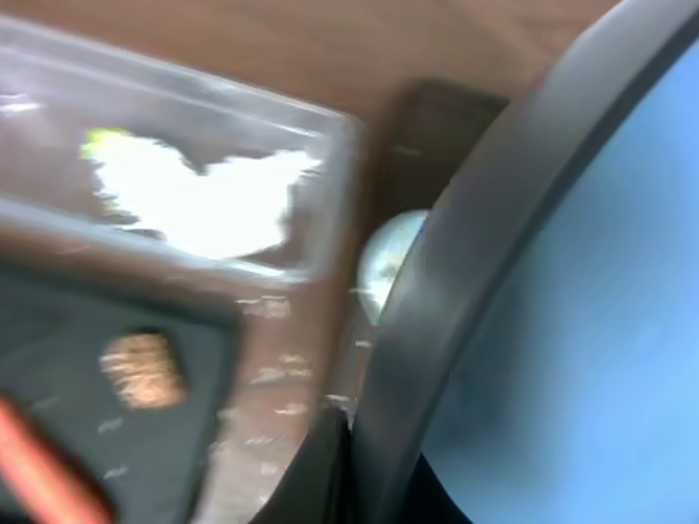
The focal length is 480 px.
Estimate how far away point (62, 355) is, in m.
0.366
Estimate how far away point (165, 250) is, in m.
0.374
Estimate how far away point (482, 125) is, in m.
0.482
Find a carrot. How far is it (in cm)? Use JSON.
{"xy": [56, 499], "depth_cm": 32.5}
